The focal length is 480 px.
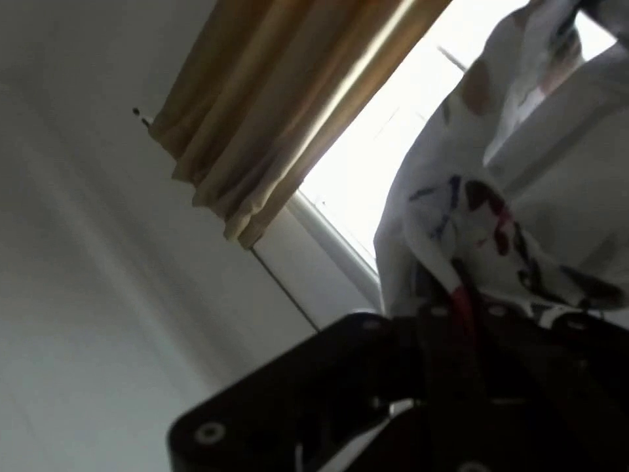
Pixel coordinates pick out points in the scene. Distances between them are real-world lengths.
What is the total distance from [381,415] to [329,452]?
0.019 metres

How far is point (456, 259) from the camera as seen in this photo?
0.152 metres

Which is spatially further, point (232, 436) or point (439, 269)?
point (439, 269)

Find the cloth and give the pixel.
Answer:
[596,210]

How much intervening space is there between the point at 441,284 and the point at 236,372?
3.567 ft

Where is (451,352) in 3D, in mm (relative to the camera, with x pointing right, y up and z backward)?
(29, -25, -100)

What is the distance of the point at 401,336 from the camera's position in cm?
12.3

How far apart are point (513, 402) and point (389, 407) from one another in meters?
0.037

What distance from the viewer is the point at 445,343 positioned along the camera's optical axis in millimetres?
105

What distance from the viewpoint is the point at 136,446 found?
0.928 m

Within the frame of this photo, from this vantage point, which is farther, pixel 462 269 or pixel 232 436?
pixel 462 269

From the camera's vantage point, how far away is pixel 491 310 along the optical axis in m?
0.125

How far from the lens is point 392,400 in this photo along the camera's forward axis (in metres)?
0.125

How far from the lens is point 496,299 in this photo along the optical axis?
133mm

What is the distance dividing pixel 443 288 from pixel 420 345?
0.128 feet

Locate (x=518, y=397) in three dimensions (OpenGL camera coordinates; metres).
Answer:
(0.043, -0.034, -0.099)

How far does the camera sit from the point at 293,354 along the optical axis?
0.357 ft
